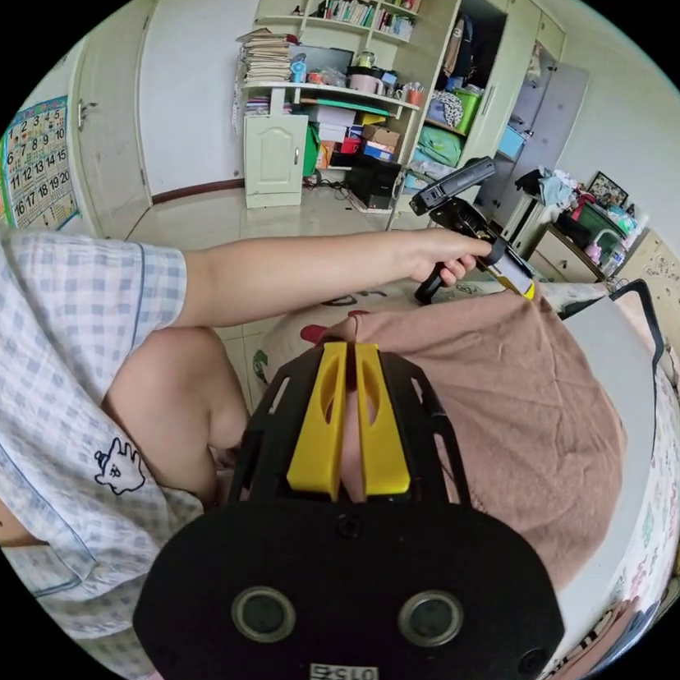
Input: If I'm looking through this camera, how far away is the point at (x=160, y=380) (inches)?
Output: 7.2 inches
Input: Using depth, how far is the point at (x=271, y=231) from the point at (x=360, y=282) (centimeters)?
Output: 147.8 centimeters
